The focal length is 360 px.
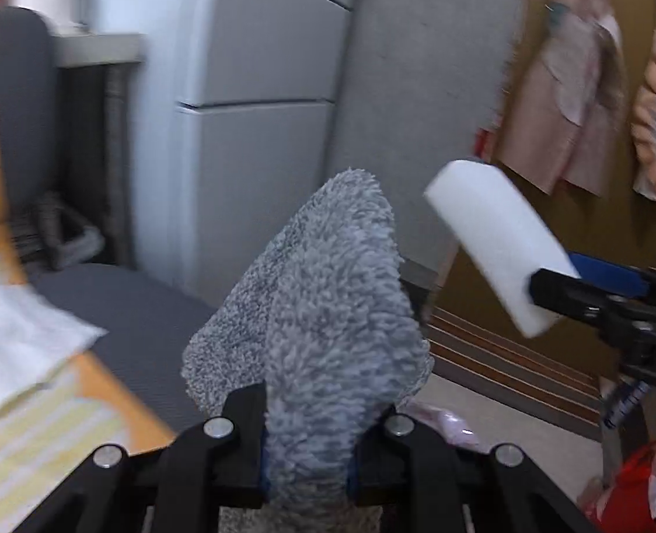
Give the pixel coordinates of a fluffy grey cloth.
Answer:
(313, 311)

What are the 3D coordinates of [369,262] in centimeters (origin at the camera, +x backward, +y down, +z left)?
(-9.3, -0.1, -1.1)

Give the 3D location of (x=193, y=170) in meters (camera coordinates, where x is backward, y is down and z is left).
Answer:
(-0.559, -0.162, 0.223)

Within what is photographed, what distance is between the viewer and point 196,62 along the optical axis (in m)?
0.466

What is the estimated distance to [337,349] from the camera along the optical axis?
0.084 m

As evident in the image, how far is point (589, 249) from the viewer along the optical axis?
0.790 metres

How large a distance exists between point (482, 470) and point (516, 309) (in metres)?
0.124

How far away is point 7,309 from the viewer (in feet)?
0.776

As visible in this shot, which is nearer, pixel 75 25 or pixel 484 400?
pixel 75 25

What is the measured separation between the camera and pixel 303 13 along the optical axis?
61.0cm

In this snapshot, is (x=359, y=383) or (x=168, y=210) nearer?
(x=359, y=383)

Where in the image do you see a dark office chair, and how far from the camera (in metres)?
[120, 311], 0.305 metres

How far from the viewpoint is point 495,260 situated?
6.98 inches

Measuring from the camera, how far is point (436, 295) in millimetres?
1056

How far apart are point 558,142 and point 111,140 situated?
0.902 meters

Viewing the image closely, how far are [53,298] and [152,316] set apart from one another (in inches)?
5.05

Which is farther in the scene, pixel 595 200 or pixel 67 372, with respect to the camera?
pixel 595 200

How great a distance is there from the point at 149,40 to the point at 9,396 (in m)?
0.592

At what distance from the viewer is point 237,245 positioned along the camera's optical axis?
2.510 ft
